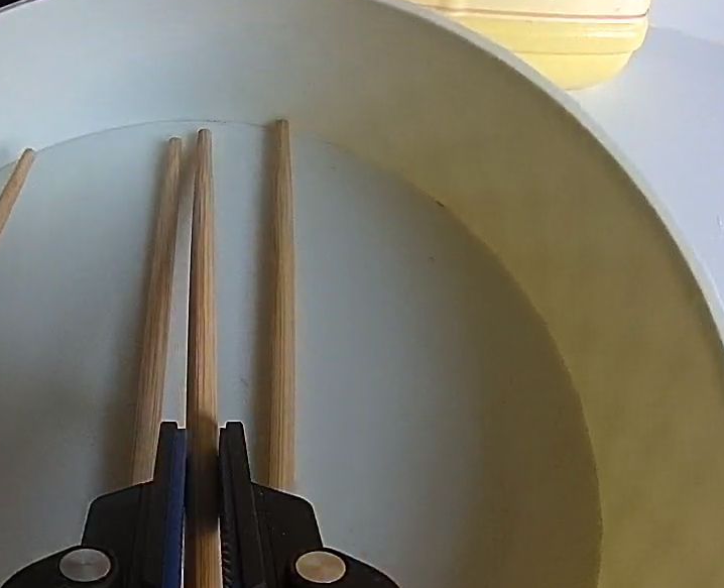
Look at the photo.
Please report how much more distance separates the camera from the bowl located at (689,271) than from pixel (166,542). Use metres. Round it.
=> I'd say 0.03 m.
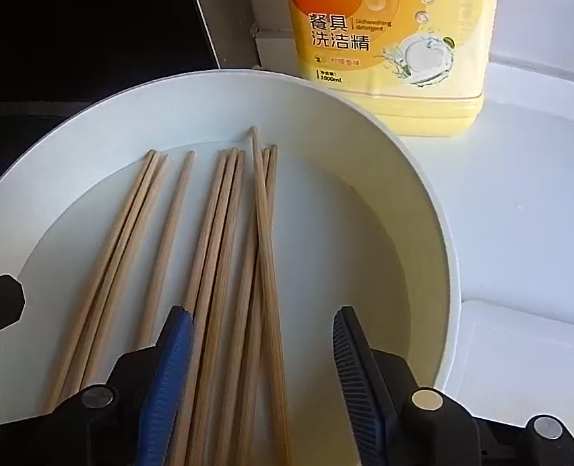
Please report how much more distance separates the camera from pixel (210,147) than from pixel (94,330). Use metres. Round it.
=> I'd say 0.07 m.
